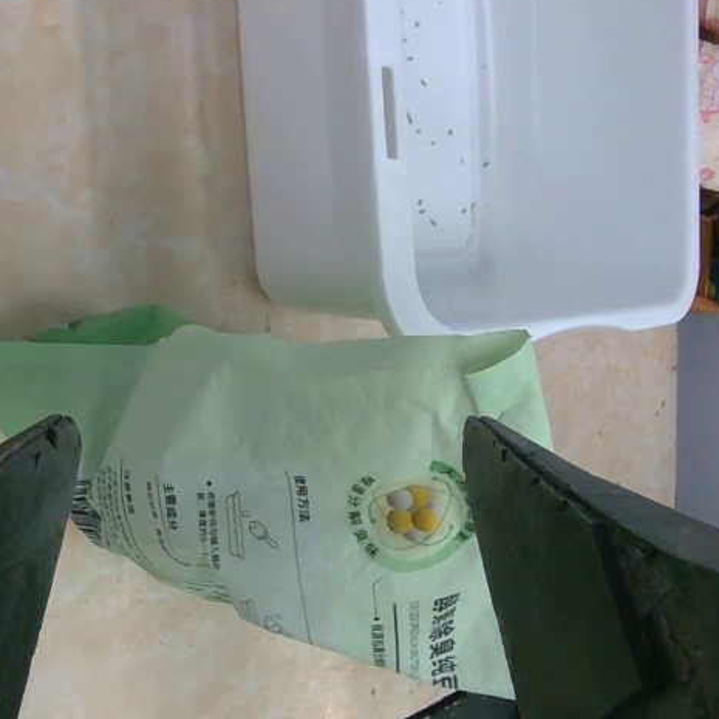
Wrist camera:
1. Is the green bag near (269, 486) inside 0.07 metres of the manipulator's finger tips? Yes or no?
no
